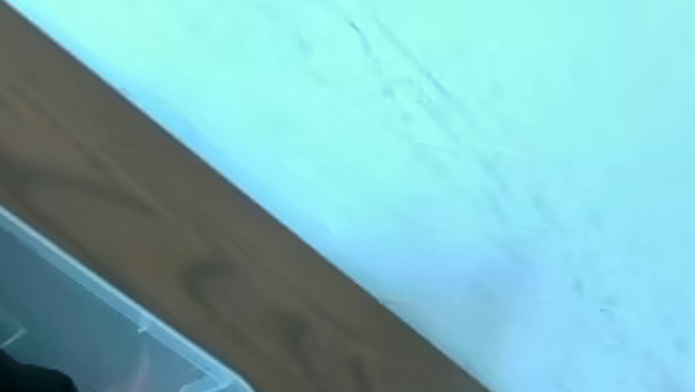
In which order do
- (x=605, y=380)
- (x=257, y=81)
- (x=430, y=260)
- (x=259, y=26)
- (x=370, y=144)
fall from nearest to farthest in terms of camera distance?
(x=259, y=26)
(x=257, y=81)
(x=370, y=144)
(x=430, y=260)
(x=605, y=380)

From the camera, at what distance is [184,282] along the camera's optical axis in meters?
0.498

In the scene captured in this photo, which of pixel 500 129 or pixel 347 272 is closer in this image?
pixel 500 129

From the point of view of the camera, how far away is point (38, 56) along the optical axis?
18.43 inches

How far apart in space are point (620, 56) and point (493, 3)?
3.19 inches

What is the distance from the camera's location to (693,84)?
0.494 metres

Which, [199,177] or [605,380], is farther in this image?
[605,380]

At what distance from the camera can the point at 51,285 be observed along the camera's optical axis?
0.263 metres

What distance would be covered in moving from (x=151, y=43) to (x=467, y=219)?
9.88 inches

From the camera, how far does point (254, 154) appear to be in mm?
549

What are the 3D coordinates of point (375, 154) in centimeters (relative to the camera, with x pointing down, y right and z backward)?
(-2.6, 1.6, -54.4)

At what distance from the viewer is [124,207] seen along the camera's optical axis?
48.1 centimetres

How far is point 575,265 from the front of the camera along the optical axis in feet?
2.059

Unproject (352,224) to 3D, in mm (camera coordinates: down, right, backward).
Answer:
(22, 2, -601)

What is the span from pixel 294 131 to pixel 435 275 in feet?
0.600

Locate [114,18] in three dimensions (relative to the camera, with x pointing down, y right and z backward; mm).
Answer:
(-102, -135, -468)

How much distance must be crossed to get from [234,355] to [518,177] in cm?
21.7

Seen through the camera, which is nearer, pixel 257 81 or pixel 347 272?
pixel 257 81

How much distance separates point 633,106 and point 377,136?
5.83 inches

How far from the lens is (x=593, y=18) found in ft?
1.512

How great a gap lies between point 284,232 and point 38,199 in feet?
0.702

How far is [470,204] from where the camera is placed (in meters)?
0.579

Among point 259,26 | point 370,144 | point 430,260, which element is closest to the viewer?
point 259,26
